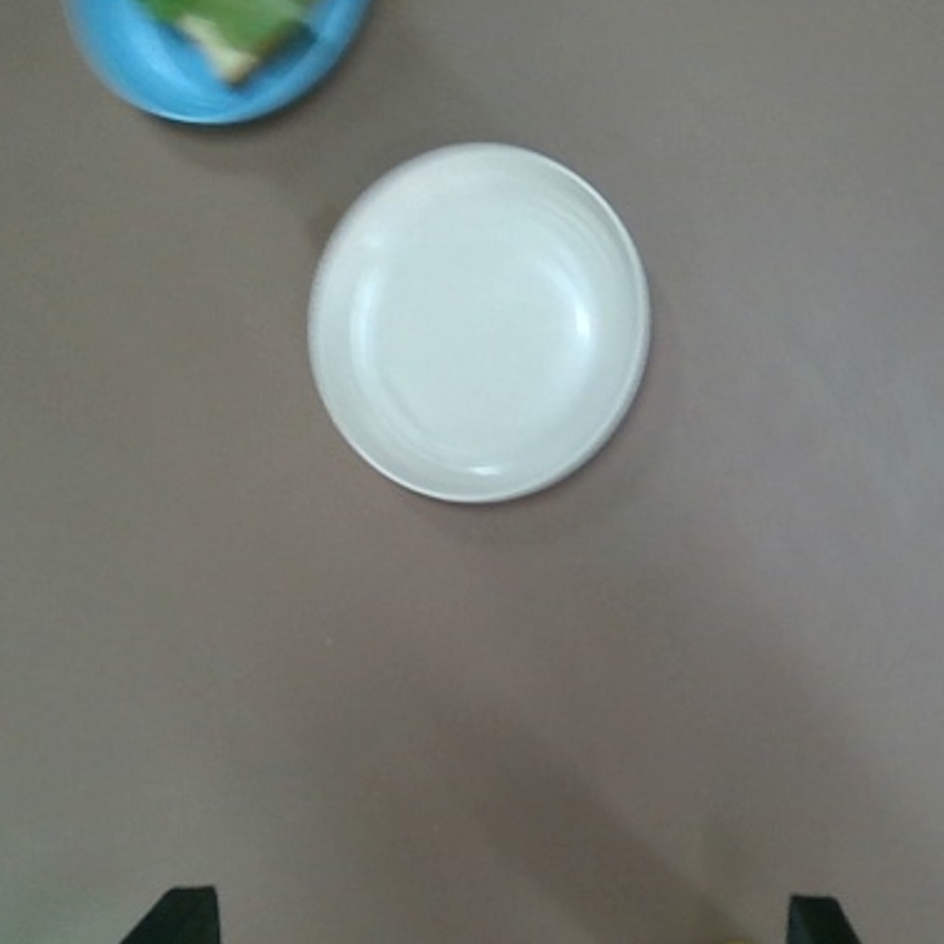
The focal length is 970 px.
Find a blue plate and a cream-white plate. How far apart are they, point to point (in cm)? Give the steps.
Blue plate: at (138, 56), depth ~ 59.7 cm
Cream-white plate: at (478, 310), depth ~ 56.3 cm
Gap in the image plane ~ 27.5 cm
Depth gap = 59.7 - 56.3 = 3.4 cm
Straight-line distance = sqrt(gap in the image plane**2 + depth gap**2) = sqrt(27.5**2 + 3.4**2) = 27.7 cm
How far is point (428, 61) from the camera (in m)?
0.569
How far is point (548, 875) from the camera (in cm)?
57.2
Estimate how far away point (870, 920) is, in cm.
53.0
